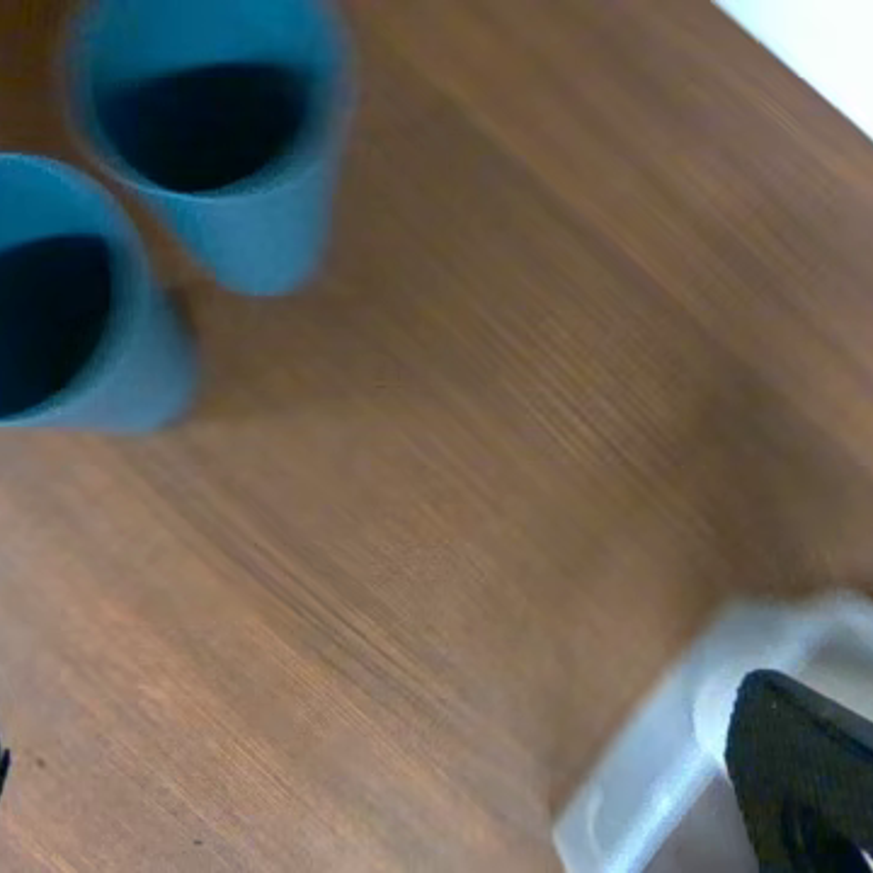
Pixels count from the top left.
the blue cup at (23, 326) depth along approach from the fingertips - 0.28 metres
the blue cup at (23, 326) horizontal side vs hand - left
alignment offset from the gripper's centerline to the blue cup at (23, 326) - left by 0.16 metres, down by 0.04 metres
